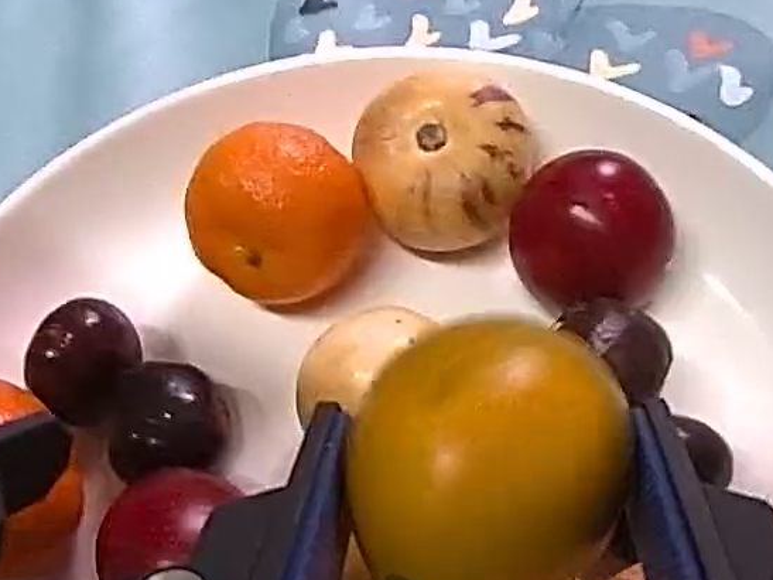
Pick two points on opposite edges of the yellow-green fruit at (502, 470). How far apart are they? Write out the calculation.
True size ≈ 3.4 cm
Endpoints: (346, 470), (632, 470)
Apparent size = 632 − 346 = 286 px
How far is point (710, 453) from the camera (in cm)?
16.6
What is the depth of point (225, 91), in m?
0.227
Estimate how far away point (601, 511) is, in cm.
9.7
